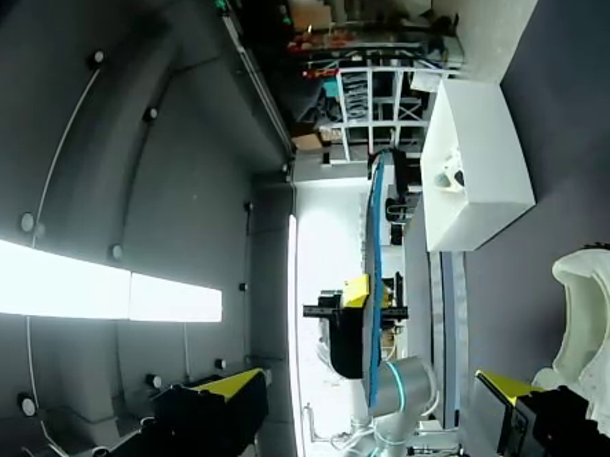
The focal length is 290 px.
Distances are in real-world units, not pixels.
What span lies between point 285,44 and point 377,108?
1740mm

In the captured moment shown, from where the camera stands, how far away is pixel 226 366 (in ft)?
13.30

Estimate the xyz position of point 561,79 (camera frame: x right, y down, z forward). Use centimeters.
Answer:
(36.3, -25.8, 26.9)

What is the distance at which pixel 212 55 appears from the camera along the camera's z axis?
2.91 m

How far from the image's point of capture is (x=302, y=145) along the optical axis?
201.94 inches

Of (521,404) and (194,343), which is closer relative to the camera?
(521,404)

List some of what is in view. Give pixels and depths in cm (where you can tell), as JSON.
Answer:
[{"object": "white box", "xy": [475, 167], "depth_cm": 43.2}, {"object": "insole", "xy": [376, 248]}, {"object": "shoe", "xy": [605, 331]}]

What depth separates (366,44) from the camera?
111.80 inches

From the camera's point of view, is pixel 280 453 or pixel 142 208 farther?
pixel 280 453

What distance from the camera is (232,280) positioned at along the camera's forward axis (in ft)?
15.32

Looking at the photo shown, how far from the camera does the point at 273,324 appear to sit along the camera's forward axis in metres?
4.92

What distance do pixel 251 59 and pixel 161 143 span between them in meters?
1.59

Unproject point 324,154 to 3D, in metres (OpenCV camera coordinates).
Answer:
(0.329, -1.423, 5.468)

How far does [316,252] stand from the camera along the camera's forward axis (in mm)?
5161

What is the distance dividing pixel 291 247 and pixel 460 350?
4.45 metres

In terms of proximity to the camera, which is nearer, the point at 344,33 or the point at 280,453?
the point at 344,33

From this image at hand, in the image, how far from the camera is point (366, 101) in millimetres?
3563

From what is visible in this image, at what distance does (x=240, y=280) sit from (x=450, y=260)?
4.32m
